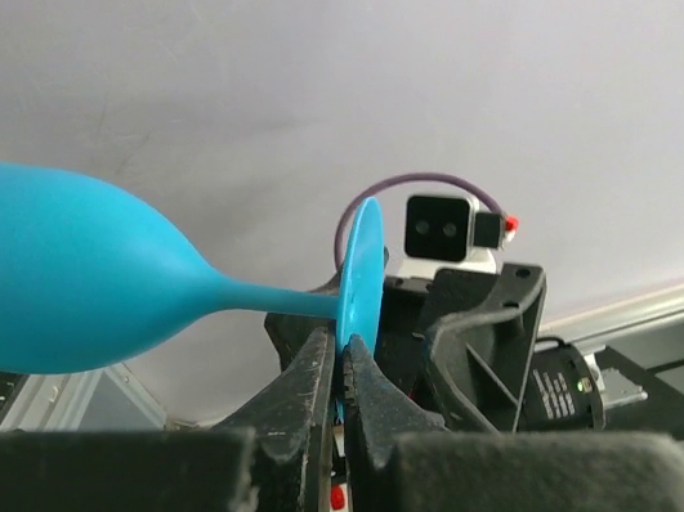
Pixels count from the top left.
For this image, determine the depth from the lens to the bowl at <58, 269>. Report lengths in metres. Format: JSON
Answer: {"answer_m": 0.156}
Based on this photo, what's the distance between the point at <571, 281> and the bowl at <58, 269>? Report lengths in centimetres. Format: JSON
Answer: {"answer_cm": 65.7}
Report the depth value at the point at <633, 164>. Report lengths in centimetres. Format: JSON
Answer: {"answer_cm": 57.3}
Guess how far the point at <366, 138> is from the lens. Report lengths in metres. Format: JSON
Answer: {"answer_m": 0.538}
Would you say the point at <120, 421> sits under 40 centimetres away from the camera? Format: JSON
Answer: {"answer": false}
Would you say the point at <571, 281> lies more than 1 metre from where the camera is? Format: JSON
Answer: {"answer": false}
